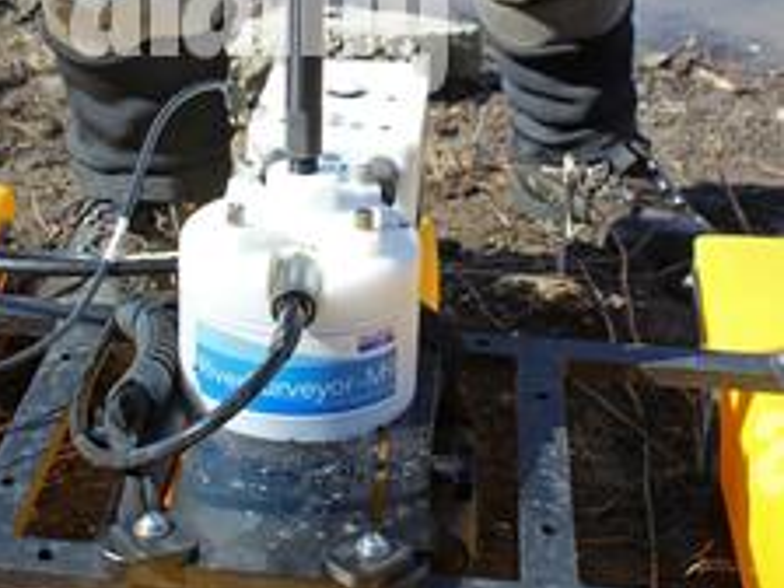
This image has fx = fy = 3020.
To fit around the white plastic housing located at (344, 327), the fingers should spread 13 centimeters.
